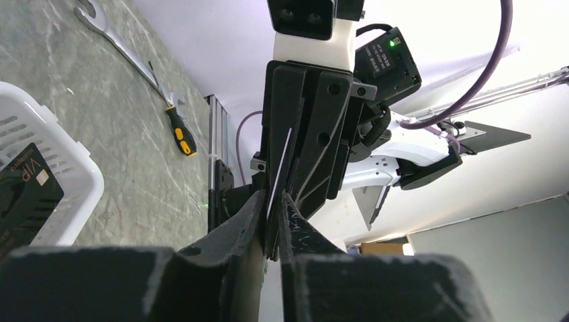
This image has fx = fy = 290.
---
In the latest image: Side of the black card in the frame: left.
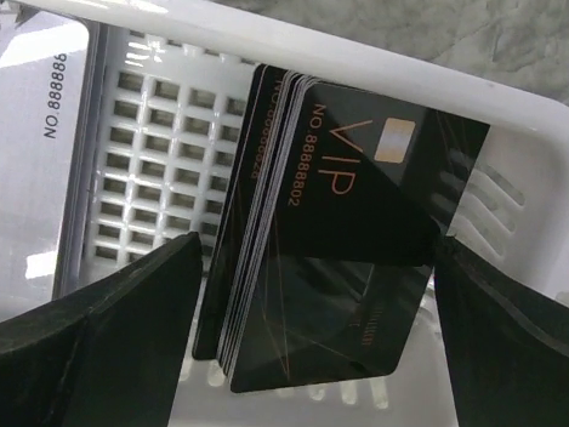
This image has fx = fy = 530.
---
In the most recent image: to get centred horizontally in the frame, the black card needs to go left.
